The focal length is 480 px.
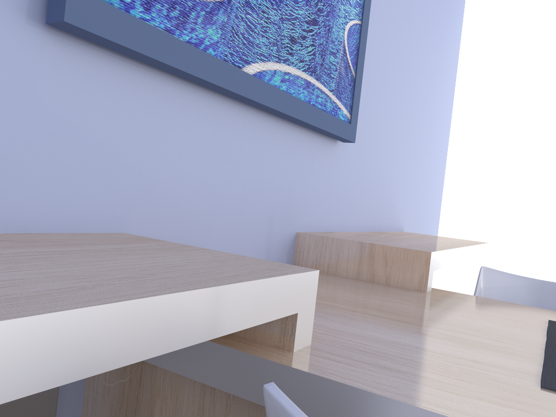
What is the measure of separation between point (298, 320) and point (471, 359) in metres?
0.31

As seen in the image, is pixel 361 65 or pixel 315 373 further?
pixel 361 65

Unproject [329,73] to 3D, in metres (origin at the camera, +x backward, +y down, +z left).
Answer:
(-1.61, -0.45, -0.17)

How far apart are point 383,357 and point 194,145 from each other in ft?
2.23

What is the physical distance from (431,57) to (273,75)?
1.93 m

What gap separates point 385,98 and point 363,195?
49 centimetres

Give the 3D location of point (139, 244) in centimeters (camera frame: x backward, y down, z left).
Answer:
(-85, 6, 24)

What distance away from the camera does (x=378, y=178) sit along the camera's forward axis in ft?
7.61

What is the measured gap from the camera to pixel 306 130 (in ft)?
5.43

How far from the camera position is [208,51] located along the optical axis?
1.08 metres

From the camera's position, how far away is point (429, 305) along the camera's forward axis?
1239mm

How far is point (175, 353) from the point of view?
30.5 inches

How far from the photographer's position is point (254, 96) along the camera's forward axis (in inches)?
49.1

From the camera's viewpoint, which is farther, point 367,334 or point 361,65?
point 361,65

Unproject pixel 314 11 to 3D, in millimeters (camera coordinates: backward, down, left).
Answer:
(-1472, -603, -110)

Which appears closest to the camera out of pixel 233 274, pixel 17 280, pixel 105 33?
pixel 17 280

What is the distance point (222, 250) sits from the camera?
132cm

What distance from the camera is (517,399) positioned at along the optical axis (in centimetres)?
64

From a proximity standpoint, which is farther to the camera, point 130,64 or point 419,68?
point 419,68

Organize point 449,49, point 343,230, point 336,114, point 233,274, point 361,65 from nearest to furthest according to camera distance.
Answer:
point 233,274
point 336,114
point 361,65
point 343,230
point 449,49

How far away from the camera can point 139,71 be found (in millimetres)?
1008

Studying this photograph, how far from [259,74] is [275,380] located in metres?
0.83

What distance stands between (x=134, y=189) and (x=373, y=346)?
1.91ft
